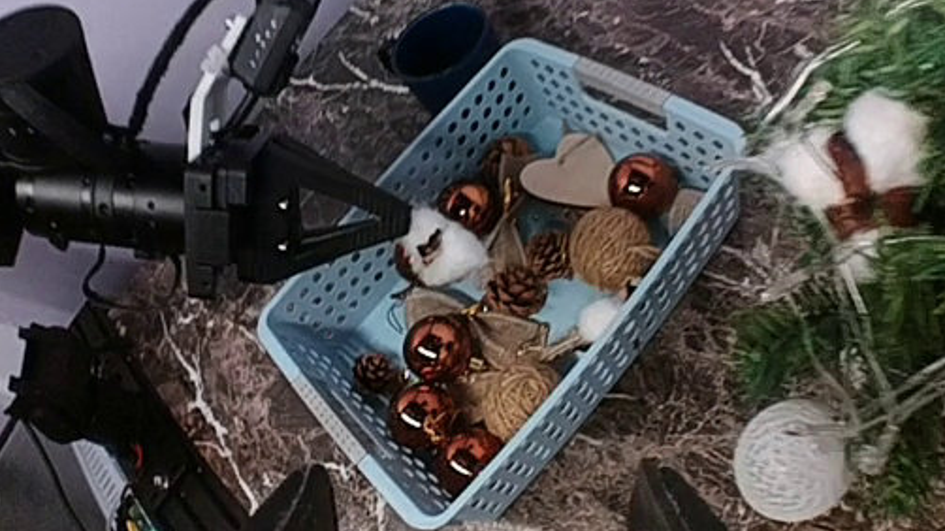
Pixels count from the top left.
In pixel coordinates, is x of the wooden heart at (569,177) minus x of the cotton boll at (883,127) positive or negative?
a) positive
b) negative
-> b
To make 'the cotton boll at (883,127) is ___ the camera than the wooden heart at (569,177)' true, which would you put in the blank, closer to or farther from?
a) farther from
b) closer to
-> b
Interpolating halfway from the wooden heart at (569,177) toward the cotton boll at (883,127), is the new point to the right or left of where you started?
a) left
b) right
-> b
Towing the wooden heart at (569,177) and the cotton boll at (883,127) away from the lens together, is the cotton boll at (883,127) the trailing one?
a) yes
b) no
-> a
